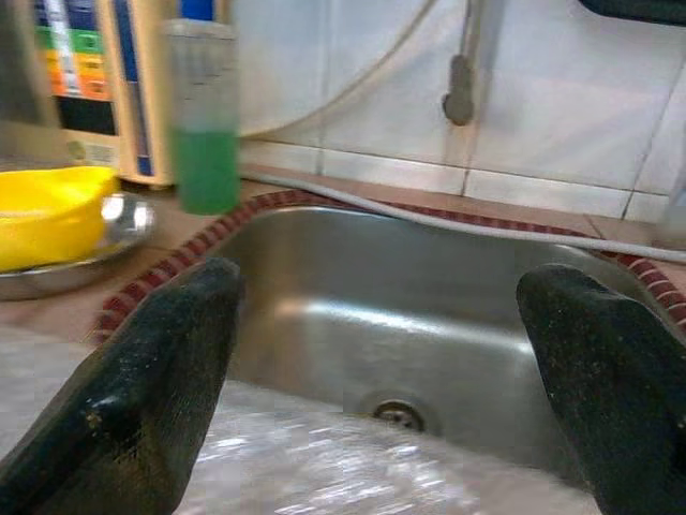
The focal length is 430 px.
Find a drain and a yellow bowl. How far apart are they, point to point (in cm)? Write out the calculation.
Drain: at (399, 413), depth ≈ 43.9 cm
Yellow bowl: at (50, 217), depth ≈ 26.8 cm
Gap in the image plane ≈ 30.4 cm
Depth gap = 43.9 - 26.8 = 17.1 cm
Straight-line distance = √(gap in the image plane² + depth gap²) = √(30.4² + 17.1²) = 34.9 cm
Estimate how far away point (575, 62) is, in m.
0.47
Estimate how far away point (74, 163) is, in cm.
44.7
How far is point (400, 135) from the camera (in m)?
0.54
